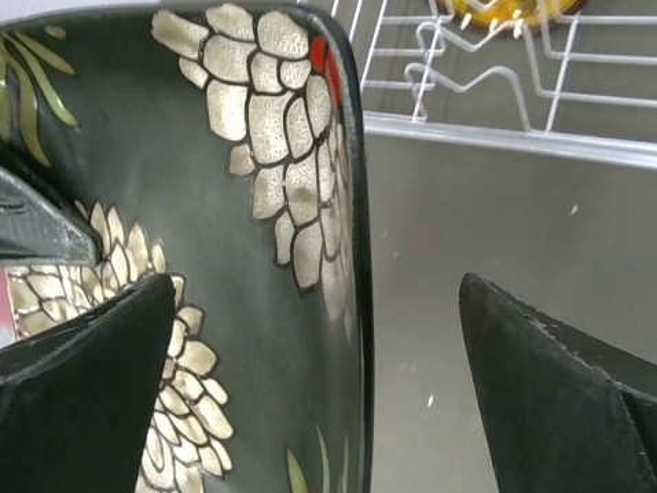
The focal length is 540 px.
Suppose the image is cut down the middle and the two halves trade places. Would the part of the rack @ 630,83 then sit in the left-hand half?
(1) no (2) yes

(2)

The rack @ 630,83 would end up on which side, right or left, if the picture were turned through 180°?
(1) right (2) left

(2)

